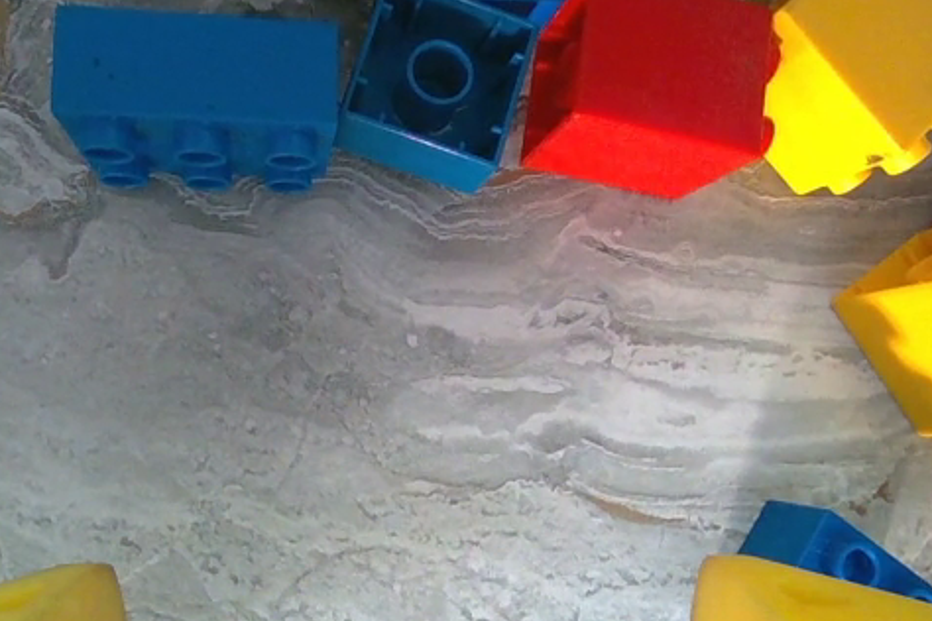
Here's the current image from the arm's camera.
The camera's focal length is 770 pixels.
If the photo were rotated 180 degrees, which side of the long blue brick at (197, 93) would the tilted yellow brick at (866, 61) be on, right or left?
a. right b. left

b

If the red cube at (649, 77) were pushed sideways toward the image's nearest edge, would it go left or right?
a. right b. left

a

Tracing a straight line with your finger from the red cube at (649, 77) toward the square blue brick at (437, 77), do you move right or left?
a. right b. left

b

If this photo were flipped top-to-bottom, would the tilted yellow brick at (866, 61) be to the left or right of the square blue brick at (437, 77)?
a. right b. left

a

